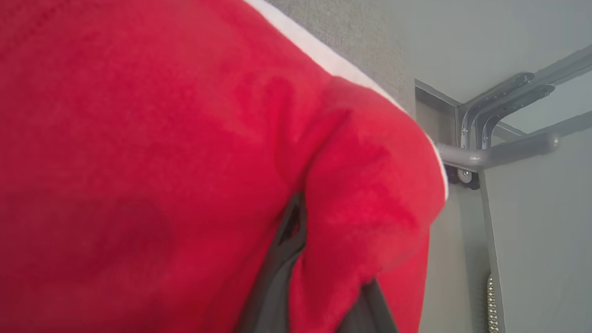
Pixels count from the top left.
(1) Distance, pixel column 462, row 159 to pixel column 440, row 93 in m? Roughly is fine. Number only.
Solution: 0.19
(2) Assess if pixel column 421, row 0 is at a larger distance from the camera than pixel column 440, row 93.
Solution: no
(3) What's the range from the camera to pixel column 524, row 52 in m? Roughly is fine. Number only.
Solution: 0.57
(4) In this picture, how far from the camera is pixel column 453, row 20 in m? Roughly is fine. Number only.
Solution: 0.54
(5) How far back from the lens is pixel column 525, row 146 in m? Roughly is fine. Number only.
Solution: 0.60
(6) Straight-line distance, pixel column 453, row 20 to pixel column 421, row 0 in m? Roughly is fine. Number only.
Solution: 0.08
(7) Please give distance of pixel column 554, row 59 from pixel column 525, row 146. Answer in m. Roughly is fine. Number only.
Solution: 0.19
